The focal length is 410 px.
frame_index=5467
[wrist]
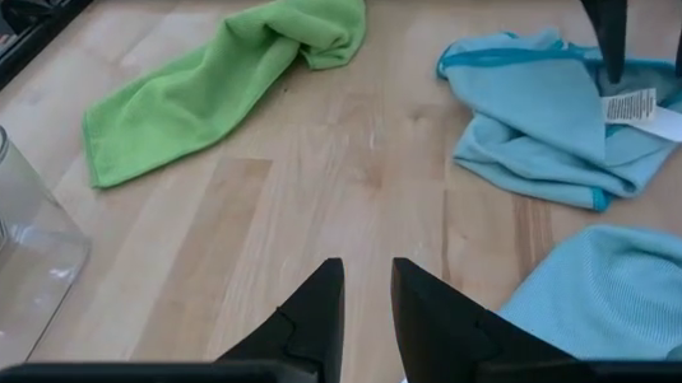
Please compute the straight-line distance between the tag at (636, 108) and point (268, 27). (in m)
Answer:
Roughly 0.308 metres
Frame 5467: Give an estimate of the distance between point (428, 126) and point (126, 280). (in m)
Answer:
Roughly 0.267 metres
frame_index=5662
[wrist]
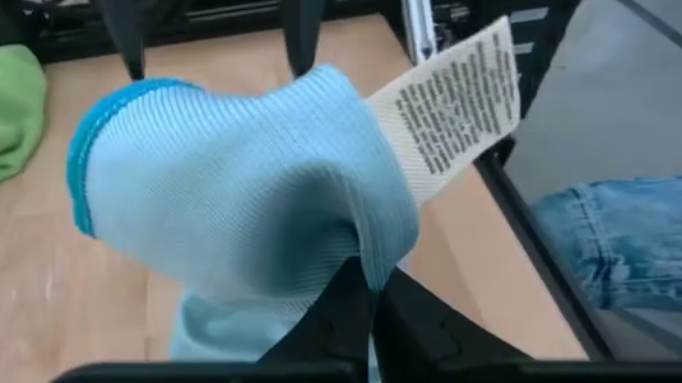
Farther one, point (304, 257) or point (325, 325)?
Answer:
Point (304, 257)
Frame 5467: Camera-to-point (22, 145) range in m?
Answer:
Roughly 0.392 metres
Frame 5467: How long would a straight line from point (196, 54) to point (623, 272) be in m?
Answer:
Roughly 0.424 metres
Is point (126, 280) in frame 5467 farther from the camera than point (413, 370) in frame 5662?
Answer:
Yes
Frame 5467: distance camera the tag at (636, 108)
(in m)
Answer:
Roughly 0.300 metres
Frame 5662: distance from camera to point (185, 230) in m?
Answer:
Roughly 0.111 metres
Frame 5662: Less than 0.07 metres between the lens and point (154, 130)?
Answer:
No
